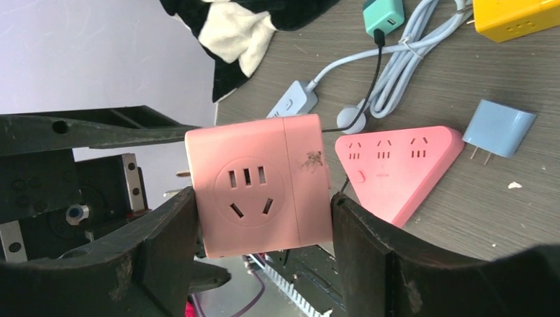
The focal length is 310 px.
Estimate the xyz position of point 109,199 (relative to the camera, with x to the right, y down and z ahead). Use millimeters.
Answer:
(-127, 31, 227)

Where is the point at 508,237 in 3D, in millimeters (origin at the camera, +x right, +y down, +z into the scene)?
(220, 76, 302)

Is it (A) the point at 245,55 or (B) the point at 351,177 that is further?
(A) the point at 245,55

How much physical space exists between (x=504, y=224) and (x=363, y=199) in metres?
0.140

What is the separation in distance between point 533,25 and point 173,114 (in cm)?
67.7

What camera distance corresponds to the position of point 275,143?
0.418 feet

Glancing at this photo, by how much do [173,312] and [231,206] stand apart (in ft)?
0.146

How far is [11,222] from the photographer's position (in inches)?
6.90

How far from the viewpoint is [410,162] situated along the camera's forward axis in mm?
336

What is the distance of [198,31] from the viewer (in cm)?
55.3

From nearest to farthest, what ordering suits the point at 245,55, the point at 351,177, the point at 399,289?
the point at 399,289, the point at 351,177, the point at 245,55

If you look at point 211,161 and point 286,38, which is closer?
point 211,161

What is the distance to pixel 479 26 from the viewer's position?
260mm

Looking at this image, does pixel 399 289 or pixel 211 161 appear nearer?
pixel 399 289

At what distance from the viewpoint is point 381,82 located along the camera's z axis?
378 mm

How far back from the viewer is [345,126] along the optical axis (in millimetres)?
400

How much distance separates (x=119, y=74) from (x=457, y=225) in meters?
0.662

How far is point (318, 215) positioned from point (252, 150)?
39 mm

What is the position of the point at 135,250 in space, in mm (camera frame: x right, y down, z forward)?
(-36, 23, 76)

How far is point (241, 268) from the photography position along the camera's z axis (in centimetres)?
68.2

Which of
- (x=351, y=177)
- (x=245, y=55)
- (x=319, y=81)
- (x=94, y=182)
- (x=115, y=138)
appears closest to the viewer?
(x=115, y=138)

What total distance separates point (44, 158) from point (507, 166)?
37.8 centimetres

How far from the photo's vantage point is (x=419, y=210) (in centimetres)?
36.9
